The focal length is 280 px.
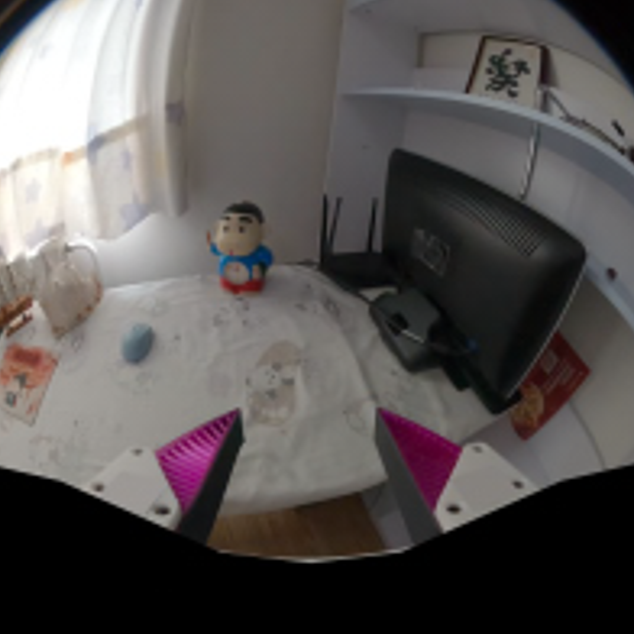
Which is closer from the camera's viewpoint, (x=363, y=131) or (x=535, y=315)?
(x=535, y=315)

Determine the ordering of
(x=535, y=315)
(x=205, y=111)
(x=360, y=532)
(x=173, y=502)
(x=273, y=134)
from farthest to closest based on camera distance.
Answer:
1. (x=360, y=532)
2. (x=273, y=134)
3. (x=205, y=111)
4. (x=535, y=315)
5. (x=173, y=502)

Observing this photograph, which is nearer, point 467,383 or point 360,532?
point 467,383

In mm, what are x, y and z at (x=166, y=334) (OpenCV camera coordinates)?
(-323, 41, 548)

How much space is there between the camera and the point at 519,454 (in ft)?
1.965

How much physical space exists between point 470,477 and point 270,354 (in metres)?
0.500

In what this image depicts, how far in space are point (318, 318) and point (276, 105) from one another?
660mm

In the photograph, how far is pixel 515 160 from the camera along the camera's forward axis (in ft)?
1.513

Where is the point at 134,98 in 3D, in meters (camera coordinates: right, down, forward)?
(-0.514, -0.610, 0.469)

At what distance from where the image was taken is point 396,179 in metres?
0.558

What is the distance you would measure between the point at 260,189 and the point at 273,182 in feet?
0.156

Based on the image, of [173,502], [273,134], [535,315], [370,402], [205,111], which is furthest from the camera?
[273,134]

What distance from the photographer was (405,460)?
0.101 metres

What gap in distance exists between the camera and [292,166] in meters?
0.827

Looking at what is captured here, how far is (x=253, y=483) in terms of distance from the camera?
14.03 inches

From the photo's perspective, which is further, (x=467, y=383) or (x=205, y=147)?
(x=205, y=147)

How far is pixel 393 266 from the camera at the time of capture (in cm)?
70.9

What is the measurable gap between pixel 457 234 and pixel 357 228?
0.618 metres

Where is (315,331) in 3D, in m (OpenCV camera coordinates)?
(-0.003, 0.032, 0.621)

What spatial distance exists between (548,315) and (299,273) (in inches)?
25.01

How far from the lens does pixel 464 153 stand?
1.998ft

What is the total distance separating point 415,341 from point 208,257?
74.5cm

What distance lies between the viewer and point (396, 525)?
820 millimetres
